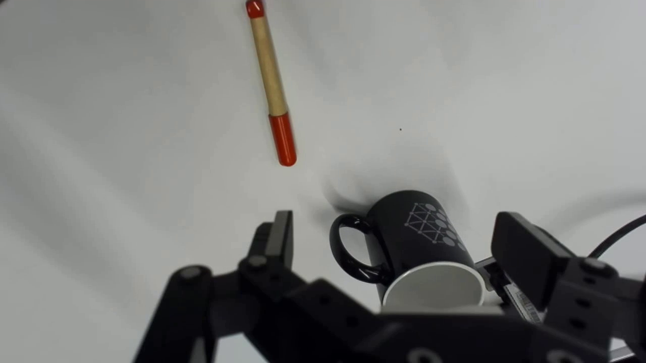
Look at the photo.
Can you tell how far the marker at (271, 75) is from the camera? Use mm. Leave out the unit. 284
Estimate the distance between the camera and pixel (534, 160). Use mm. Leave out the unit. 348
I want the one farther from the camera, pixel (573, 57) or pixel (56, 250). pixel (56, 250)
How far is pixel (415, 233) from me, looking through this camera? Use mm. Leave out the unit. 301
between pixel (581, 63) and pixel (115, 205) which is further from camera pixel (115, 205)
Estimate depth: the mug at (403, 221). Use mm. Leave out the unit. 318
